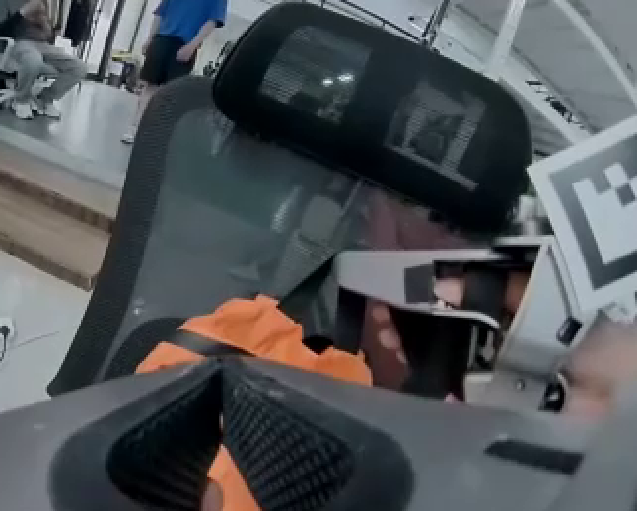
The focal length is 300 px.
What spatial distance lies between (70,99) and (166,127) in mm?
3314

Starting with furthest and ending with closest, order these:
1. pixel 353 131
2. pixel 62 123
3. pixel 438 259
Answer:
pixel 62 123, pixel 353 131, pixel 438 259

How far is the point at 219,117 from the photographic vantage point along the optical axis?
31.2cm

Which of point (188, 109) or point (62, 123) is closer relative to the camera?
point (188, 109)

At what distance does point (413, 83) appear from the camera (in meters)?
0.310

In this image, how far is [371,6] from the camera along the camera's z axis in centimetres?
518.5

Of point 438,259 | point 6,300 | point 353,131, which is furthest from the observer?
point 6,300

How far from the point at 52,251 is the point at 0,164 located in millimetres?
726

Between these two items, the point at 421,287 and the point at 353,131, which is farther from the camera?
the point at 353,131

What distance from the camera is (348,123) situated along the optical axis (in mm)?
314

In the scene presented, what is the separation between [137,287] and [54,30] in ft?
11.347

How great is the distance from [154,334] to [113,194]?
4.788 ft

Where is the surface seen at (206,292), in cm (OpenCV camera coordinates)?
(-12.9, 4.7, 33.6)

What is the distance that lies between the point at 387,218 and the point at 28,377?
1049 mm

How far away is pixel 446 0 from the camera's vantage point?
127.4 centimetres

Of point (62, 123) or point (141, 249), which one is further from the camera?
point (62, 123)

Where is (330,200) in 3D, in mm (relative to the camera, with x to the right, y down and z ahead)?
(15, -65, 358)

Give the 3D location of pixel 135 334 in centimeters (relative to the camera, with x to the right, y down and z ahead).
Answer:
(-21.3, 10.4, 31.1)

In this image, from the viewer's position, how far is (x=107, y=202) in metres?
1.268

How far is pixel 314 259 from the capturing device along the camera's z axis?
363 millimetres

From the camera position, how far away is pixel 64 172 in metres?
1.238

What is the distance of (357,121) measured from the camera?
12.34 inches

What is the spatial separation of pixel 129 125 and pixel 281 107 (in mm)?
2847
